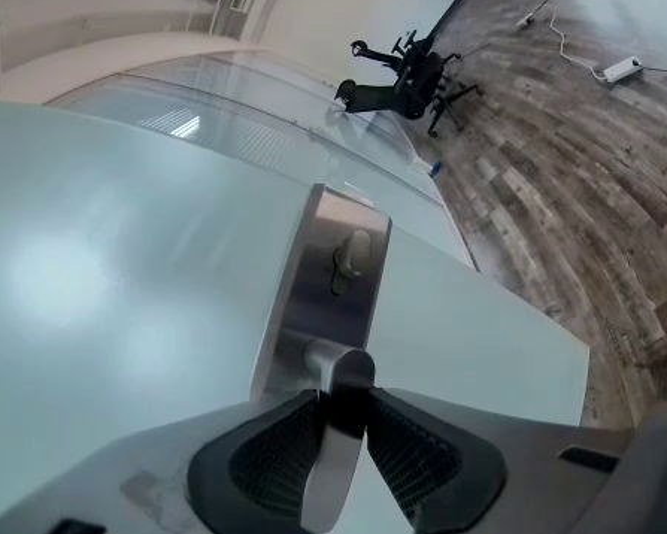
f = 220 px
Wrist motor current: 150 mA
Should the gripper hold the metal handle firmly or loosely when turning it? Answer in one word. Firmly
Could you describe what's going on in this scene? A gripper with two black, textured fingers is closed around a metal lever handle on a pale, frosted-looking panel. Beyond it are clear glass panels, a black office chair and a wood-look floor. A white power strip with a cable lies on the floor near the top right.
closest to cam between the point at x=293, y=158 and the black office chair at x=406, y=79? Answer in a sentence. The point at x=293, y=158 is nearer.
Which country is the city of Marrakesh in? Marrakesh is in Morocco.
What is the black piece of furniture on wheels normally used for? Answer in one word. Sitting
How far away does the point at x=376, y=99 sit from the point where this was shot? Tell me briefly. 6.0 ft, roughly.
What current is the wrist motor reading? The wrist motor current is 150 mA.
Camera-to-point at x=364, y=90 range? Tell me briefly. Around 6.3 ft.
